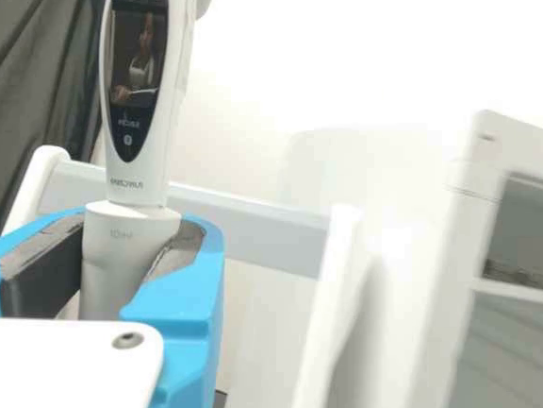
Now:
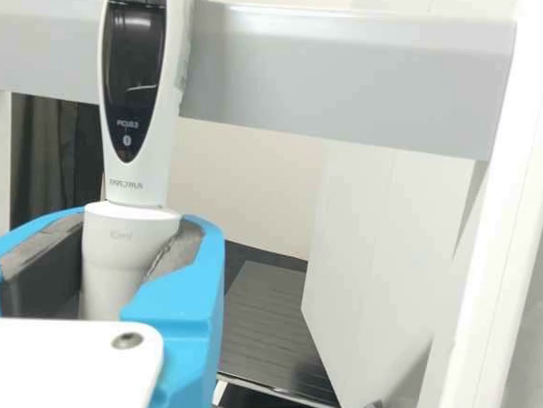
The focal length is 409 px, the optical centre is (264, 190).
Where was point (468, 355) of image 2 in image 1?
[306, 384]
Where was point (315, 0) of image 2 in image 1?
[261, 164]
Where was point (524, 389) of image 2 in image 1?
out of view
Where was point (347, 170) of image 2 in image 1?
[268, 293]
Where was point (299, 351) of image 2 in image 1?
out of view
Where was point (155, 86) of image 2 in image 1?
moved
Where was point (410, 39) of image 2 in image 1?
[286, 218]
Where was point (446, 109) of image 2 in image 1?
[301, 252]
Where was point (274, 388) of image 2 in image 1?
out of view
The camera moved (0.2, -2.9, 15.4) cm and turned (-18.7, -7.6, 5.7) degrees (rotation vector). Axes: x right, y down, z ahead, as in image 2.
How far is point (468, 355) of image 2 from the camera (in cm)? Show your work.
Match in image 1: (306, 384)
Lens distortion: small
Without the rotation = (306, 384) rotated by (18.7, 7.6, -5.7) degrees = (367, 233)
Disparity in y = 233 − 355 = -122 px
Pixels from centre = 233 − 190 = 43 px
Depth = (focal length × move down − pixels from centre × move ahead) / disparity = (409 × (-2.9) − 43 × 15.4) / (-122) = (-1186.1 − 662.2) / (-122) = -1848.3 / (-122) = 15.2 cm
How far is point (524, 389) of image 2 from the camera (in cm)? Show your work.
Match in image 1: out of view, so can't triangulate
Estimated depth ≈ 20.0 cm
